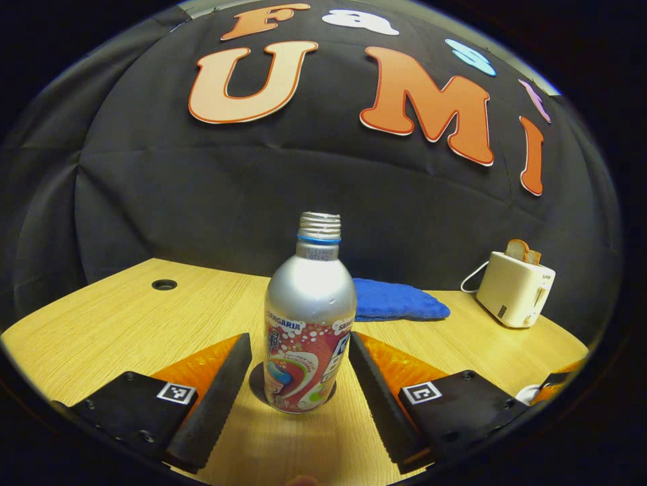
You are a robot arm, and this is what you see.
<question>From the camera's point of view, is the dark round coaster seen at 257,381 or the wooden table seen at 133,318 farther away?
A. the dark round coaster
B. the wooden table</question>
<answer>B. the wooden table</answer>
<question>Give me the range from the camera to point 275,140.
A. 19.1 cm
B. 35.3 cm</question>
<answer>B. 35.3 cm</answer>
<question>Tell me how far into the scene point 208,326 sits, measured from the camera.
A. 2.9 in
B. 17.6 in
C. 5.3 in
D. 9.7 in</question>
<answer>D. 9.7 in</answer>
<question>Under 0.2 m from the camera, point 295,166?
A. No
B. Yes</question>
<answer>A. No</answer>
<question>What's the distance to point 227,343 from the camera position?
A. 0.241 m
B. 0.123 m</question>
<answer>B. 0.123 m</answer>
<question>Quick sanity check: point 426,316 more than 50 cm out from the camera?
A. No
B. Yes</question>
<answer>A. No</answer>
